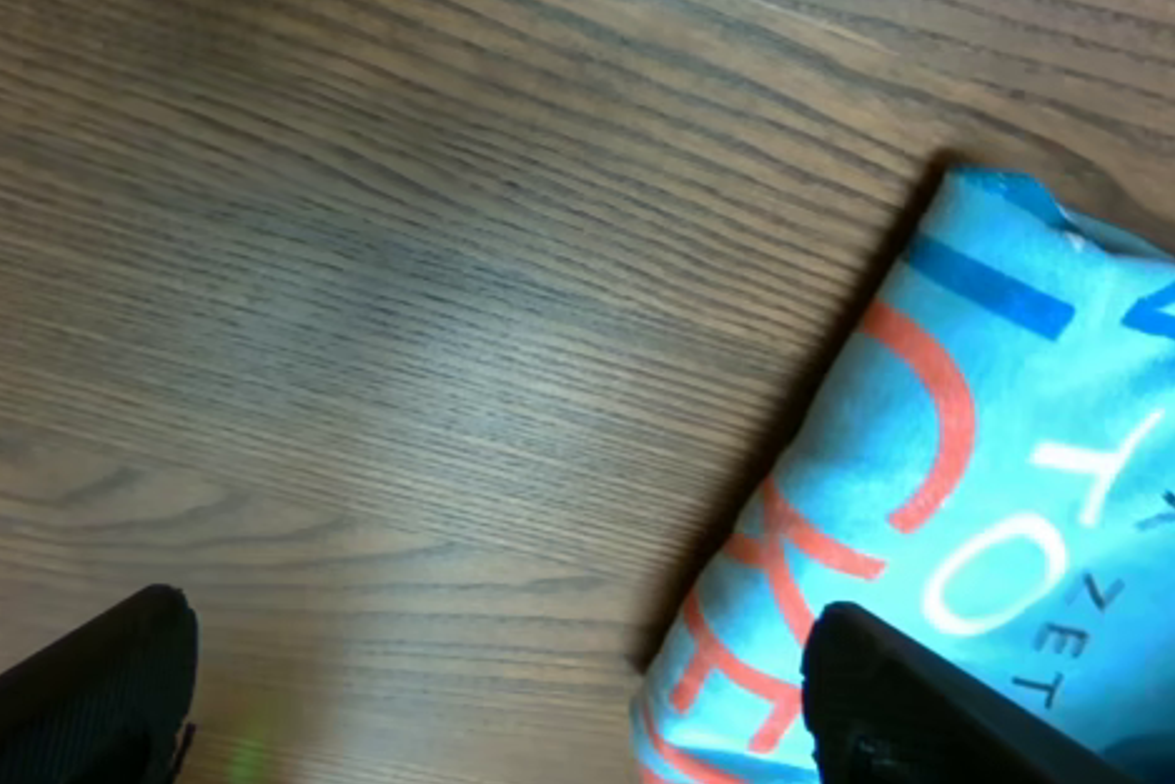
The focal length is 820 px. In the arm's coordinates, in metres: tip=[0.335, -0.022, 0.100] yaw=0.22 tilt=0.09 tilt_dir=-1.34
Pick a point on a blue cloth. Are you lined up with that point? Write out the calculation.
Blue cloth: at (1035, 489)
Going straight down, the gripper lands at: (502, 245)
Offset right in the image ≈ 0.123 m
Offset up in the image ≈ -0.046 m
Image right, in the arm's axes = (cos(yaw), sin(yaw)) = (cos(0.22), sin(0.22)) = (0.976, 0.218)
Image up, in the arm's axes = (-sin(yaw), cos(yaw)) = (-0.218, 0.976)
Move = offset right × image right + offset up × image up = 0.123 × (0.976, 0.218) + (-0.046) × (-0.218, 0.976) = (0.130, -0.018) m
Goal = tip + move = (0.335, -0.022) + (0.130, -0.018) = (0.465, -0.040) m
Length of the move = √(0.130² + (-0.018)²) = 0.131 m
Lined up (within 0.02 m)? 0.131 ≥ 0.02, so no
